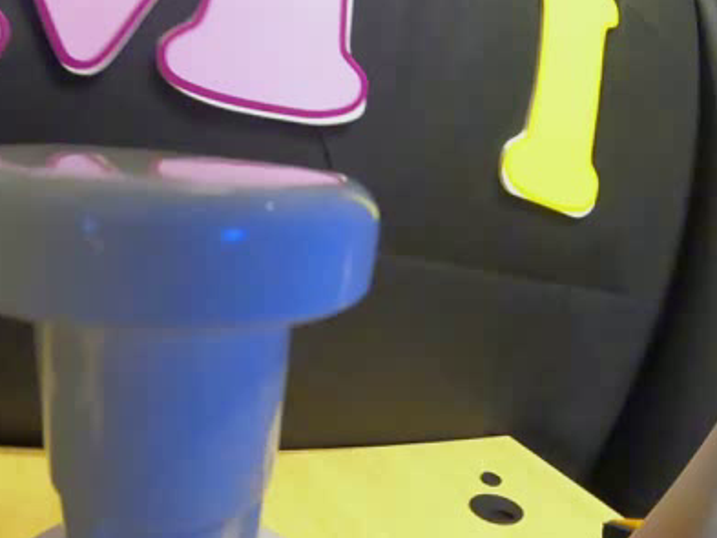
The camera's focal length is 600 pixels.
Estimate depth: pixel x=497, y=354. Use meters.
Approximately 0.606 meters

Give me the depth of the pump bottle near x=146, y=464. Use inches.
Approximately 2.1 inches

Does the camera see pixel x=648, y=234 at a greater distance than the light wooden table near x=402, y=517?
Yes

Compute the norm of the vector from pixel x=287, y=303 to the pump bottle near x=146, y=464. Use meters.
Approximately 0.023 meters

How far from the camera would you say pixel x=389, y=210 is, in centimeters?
Approximately 46.0 centimeters

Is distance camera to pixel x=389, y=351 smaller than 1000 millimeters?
Yes

